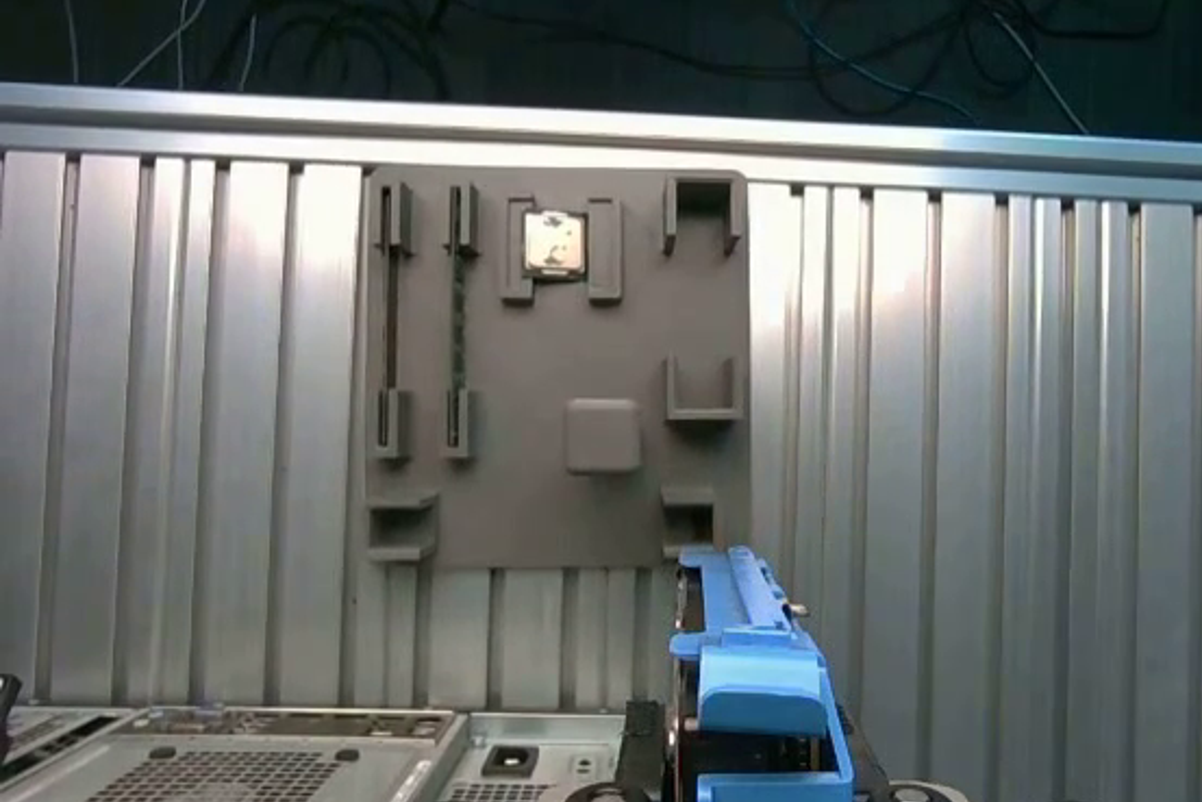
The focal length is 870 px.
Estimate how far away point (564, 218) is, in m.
0.458
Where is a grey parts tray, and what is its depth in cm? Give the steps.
Location: (557, 329)
Opposite edges: (556, 170), (556, 566)
Span in pixels = 566 - 170 = 396 px
True span ~ 21.3 cm
Depth = focal length * true span / span in pixels = 870 * 21.3 / 396 = 46.8 cm
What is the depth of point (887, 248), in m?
0.487
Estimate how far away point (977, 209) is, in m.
0.491
